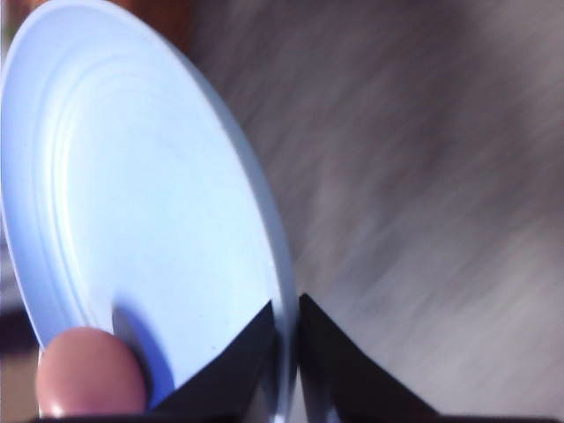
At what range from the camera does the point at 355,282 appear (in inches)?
7.64

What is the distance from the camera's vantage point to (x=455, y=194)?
0.16m

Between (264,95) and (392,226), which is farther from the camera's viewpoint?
(264,95)

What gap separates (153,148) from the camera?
15.3cm

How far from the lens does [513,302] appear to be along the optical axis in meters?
0.15

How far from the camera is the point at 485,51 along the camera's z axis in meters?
0.15

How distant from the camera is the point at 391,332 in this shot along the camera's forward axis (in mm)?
184

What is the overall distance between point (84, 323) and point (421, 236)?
7.40 inches

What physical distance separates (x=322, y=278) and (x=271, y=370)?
122 mm

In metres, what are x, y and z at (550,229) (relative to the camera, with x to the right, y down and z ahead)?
(0.090, 0.007, 0.138)

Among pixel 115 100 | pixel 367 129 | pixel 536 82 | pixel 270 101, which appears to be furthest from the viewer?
pixel 270 101

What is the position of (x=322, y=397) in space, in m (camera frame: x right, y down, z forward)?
(0.006, 0.037, 0.078)

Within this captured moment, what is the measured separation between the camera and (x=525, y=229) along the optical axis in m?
0.14

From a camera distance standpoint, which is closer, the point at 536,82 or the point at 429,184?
the point at 536,82

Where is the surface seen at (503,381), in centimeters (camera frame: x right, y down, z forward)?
(8.2, 6.5, 15.3)

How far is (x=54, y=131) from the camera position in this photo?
0.634 ft

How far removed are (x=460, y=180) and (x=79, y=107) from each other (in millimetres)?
163

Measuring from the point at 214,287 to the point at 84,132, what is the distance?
0.10m

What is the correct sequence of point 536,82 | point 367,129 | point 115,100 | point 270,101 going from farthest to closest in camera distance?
point 270,101 → point 367,129 → point 115,100 → point 536,82

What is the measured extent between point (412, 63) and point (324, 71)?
0.149ft

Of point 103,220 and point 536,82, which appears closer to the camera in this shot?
point 536,82

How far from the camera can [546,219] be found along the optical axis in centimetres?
13.8

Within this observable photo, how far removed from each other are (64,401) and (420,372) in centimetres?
15.3
